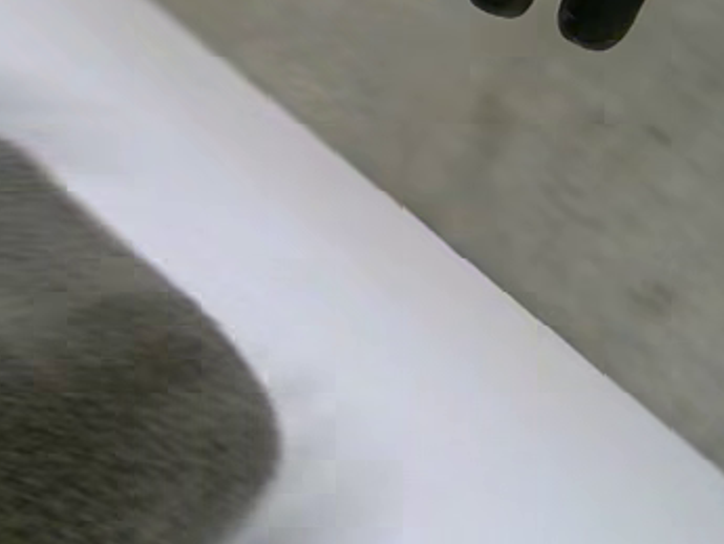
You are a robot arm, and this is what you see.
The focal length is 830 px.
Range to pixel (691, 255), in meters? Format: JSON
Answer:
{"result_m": 0.636}
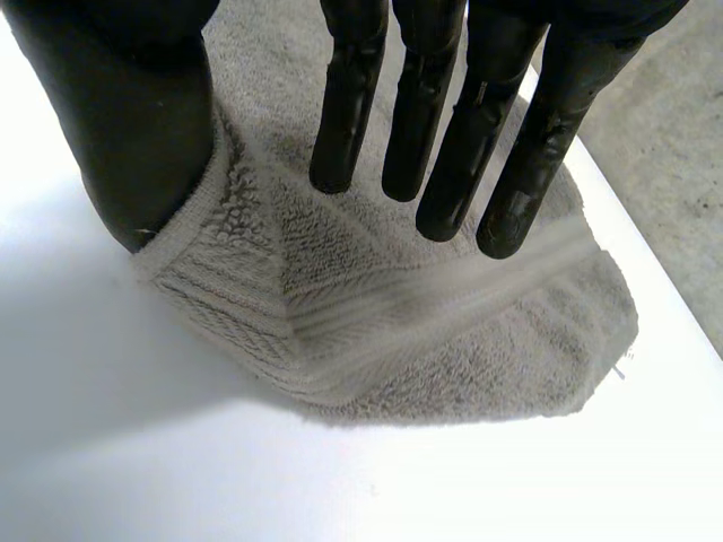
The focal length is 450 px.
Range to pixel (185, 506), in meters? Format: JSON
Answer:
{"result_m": 0.141}
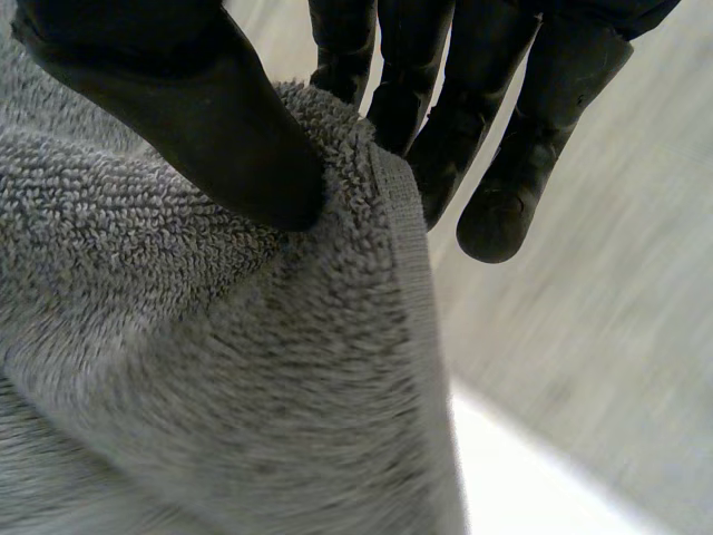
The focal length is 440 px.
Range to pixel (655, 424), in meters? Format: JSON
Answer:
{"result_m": 0.460}
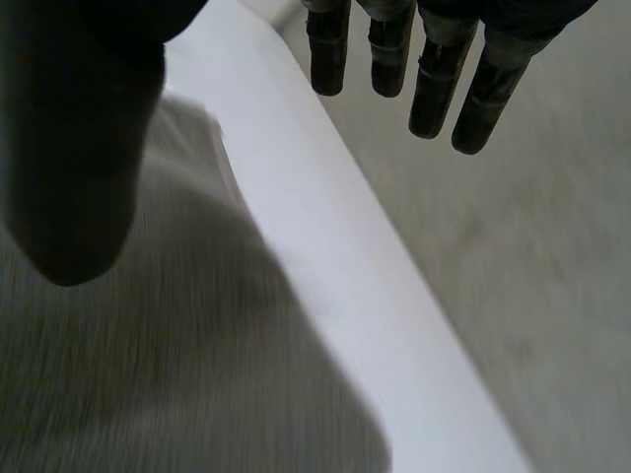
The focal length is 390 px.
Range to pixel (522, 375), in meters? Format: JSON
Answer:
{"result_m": 0.532}
